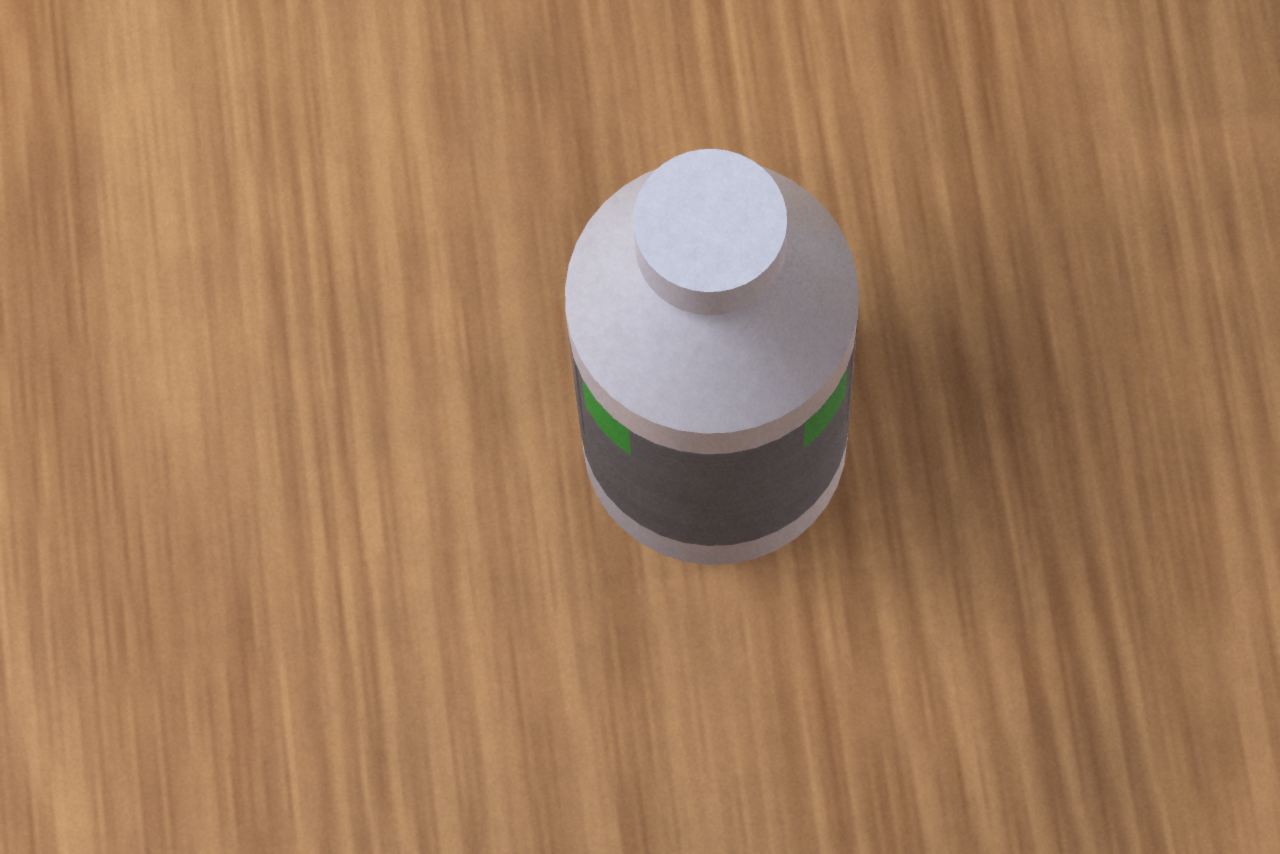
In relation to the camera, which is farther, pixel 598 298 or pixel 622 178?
pixel 622 178

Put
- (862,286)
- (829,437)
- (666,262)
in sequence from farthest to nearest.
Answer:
(862,286)
(829,437)
(666,262)

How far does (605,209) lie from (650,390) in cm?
4.2

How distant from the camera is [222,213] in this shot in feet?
2.90

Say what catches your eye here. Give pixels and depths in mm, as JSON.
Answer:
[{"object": "bottle", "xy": [713, 356], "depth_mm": 753}]

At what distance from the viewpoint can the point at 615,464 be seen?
81.2 cm

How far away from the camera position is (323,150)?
0.89 m

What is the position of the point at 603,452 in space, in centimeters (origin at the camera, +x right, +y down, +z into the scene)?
(-0.8, 0.5, 81.4)

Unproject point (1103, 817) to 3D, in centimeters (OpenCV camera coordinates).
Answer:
(10.2, 8.6, 83.3)

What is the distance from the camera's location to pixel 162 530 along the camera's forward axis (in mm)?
860

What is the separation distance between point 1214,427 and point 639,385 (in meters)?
0.16

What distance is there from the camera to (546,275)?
0.88m

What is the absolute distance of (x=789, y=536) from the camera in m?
0.85

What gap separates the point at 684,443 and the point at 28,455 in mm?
176

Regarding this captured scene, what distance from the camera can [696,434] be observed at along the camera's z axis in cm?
76.7

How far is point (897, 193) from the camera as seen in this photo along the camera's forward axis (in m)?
0.88

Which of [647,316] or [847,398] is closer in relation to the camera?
[647,316]

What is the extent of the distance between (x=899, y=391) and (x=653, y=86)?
0.10 m
